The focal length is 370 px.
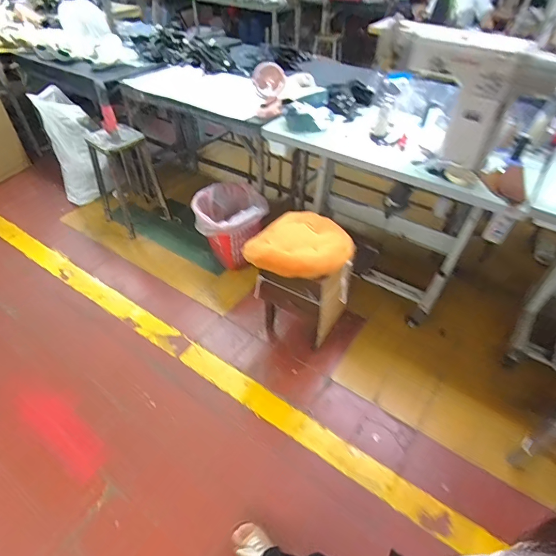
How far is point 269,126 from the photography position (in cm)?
162.9

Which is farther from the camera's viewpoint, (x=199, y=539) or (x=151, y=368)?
(x=151, y=368)

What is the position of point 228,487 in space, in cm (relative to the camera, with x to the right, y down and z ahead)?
(-17.7, 74.0, 130.9)

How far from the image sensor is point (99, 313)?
5.667 ft

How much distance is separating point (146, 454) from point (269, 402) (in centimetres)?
49.3

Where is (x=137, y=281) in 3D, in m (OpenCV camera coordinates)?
(-0.805, 0.022, 2.120)

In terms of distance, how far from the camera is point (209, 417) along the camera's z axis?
4.761ft

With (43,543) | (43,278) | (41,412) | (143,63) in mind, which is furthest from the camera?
(143,63)

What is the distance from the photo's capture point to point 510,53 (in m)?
1.015

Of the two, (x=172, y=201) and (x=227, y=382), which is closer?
(x=227, y=382)

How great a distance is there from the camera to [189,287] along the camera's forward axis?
1892 mm

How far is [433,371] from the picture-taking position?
5.356 ft

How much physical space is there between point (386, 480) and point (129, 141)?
6.488 ft

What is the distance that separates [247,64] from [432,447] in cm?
222.3

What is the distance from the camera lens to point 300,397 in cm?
154.1

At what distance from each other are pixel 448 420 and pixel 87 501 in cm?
135.2

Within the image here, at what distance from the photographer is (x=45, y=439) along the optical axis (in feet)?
4.499

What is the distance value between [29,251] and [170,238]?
797 mm

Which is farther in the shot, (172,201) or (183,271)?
(172,201)

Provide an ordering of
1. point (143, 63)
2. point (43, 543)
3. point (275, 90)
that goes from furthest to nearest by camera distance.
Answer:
point (143, 63)
point (275, 90)
point (43, 543)

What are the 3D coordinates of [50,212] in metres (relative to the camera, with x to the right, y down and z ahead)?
(-1.511, -0.438, 2.459)

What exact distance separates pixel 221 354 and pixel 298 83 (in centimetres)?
143.3

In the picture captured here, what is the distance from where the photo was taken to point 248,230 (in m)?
1.807
